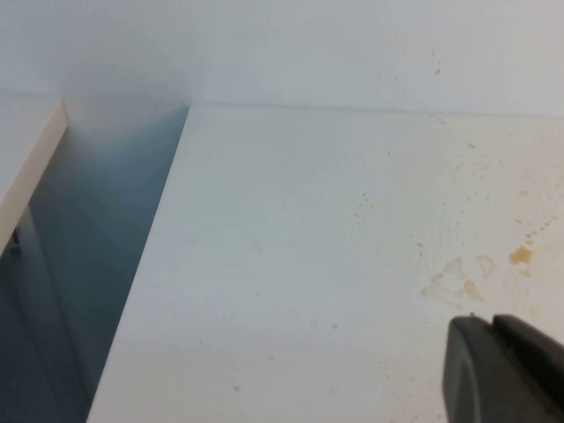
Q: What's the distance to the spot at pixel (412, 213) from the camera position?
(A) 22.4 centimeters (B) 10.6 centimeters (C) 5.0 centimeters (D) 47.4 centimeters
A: (D)
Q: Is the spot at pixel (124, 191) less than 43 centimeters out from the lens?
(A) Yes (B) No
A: (B)
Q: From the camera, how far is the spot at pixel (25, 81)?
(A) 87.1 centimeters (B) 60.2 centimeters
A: (B)
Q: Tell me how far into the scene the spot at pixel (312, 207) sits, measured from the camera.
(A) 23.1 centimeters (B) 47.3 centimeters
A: (B)
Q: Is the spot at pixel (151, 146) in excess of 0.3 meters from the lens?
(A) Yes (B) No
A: (A)
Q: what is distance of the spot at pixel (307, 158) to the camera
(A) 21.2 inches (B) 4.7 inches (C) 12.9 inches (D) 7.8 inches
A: (A)
